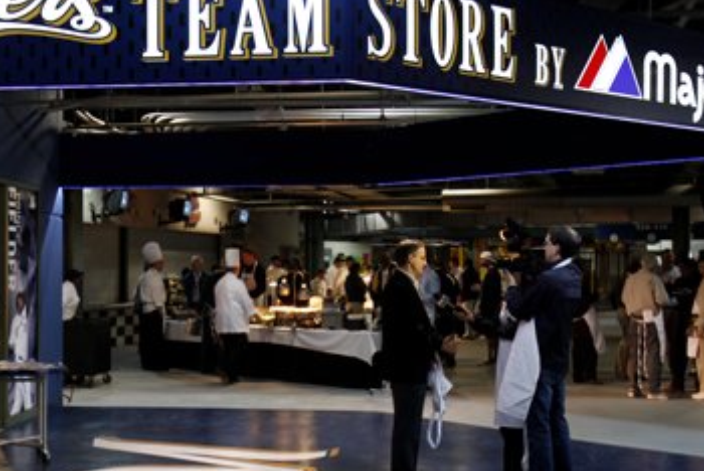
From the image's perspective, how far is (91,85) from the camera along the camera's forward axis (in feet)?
13.8

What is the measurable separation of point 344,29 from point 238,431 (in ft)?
15.3

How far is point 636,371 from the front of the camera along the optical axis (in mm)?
10527

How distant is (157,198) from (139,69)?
42.1 feet

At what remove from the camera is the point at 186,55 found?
167 inches

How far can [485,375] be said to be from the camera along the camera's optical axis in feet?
41.8

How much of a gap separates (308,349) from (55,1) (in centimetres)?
753

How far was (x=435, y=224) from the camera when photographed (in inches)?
980

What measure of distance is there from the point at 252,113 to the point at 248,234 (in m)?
13.4

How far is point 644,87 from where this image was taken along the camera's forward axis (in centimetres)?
569

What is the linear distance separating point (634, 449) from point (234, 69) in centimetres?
501

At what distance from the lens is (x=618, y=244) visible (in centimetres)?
2850

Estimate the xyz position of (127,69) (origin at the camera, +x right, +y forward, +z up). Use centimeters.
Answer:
(-113, 425, 83)

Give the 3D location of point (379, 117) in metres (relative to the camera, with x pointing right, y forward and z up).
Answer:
(0.31, 10.48, 1.42)

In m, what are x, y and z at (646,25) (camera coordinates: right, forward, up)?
(1.87, 5.73, 1.34)

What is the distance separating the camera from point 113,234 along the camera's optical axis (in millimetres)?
15409

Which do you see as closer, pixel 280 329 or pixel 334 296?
pixel 280 329

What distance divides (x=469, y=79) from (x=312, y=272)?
22.0 m

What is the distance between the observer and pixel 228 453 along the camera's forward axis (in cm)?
687

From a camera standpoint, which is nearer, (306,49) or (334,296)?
(306,49)

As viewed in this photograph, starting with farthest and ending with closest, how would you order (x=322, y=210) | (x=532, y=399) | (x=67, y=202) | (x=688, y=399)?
(x=322, y=210)
(x=67, y=202)
(x=688, y=399)
(x=532, y=399)

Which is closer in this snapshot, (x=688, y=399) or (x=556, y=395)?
(x=556, y=395)

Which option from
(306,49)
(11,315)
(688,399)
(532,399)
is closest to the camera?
(306,49)
